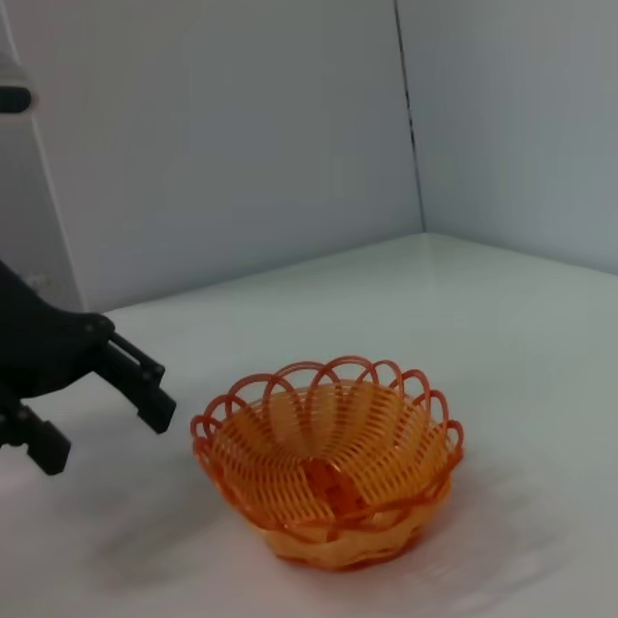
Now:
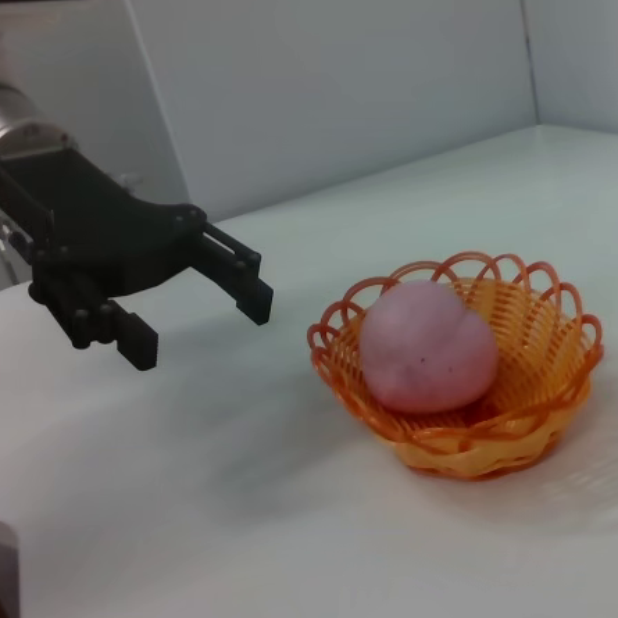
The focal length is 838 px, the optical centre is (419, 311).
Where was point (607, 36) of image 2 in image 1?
[488, 159]
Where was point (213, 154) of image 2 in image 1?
[106, 243]
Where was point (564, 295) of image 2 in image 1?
[433, 401]
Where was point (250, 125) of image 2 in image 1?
[146, 217]
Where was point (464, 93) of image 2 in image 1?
[357, 199]
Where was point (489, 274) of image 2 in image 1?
[368, 378]
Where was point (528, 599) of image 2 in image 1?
out of view
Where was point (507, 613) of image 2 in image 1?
out of view
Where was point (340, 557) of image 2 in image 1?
out of view
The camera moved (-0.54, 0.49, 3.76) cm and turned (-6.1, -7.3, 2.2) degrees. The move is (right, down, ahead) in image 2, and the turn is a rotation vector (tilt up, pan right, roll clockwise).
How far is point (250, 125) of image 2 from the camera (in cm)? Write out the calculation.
In image 1: (146, 217)
Lens distortion: small
Without the rotation = (146, 217) rotated by (6.1, 7.3, -2.2) degrees = (252, 138)
Disparity in y = 138 - 125 = 13 px
Pixels from centre = 138 - 311 = -173 px
Depth = (focal length × move down - pixels from centre × move ahead) / disparity = (838 × 0.49 - (-173) × 3.76) / 13 = (410.62 - (-650.48)) / 13 = 1061.1 / 13 = 81.6 cm
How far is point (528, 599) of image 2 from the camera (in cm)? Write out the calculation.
In image 1: out of view, so can't triangulate
Depth ≈ 27.5 cm
